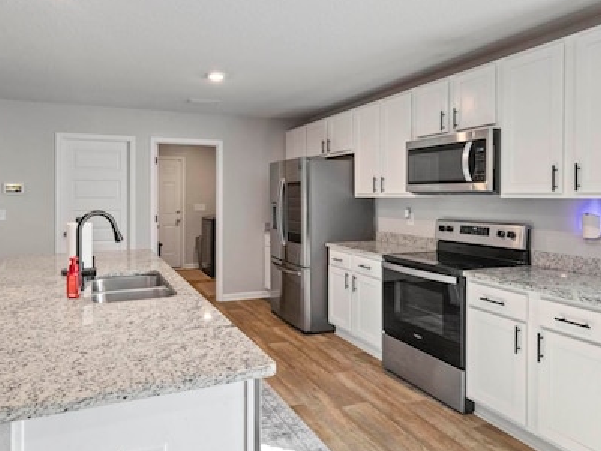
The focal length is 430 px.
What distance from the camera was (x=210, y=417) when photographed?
121 cm

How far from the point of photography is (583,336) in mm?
2204

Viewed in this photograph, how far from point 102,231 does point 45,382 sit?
4020 mm

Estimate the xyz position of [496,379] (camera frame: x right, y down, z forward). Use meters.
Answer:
(1.08, 0.85, 2.64)

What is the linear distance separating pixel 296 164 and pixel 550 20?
2387 millimetres

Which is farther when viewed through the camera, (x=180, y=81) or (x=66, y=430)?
(x=180, y=81)

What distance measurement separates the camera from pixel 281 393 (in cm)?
301

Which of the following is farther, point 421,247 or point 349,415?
point 421,247

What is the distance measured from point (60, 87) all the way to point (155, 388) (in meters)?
3.58

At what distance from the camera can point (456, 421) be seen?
2.78 meters

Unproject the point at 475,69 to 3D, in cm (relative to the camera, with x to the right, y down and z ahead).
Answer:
(114, -104, 290)

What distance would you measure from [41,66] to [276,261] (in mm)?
2964

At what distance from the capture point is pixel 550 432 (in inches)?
94.0

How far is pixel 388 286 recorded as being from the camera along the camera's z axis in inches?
133

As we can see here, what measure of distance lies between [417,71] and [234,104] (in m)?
1.94

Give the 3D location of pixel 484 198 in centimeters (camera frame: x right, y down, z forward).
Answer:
(131, -21, 328)

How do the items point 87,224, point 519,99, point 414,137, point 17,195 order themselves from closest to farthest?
point 87,224, point 519,99, point 414,137, point 17,195

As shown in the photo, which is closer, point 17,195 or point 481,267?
point 481,267

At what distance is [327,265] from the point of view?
4320mm

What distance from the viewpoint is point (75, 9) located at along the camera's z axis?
6.74ft

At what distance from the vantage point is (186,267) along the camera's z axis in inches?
296

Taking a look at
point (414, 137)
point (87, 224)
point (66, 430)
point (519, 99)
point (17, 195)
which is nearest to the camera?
point (66, 430)

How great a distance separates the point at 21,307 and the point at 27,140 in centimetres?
330
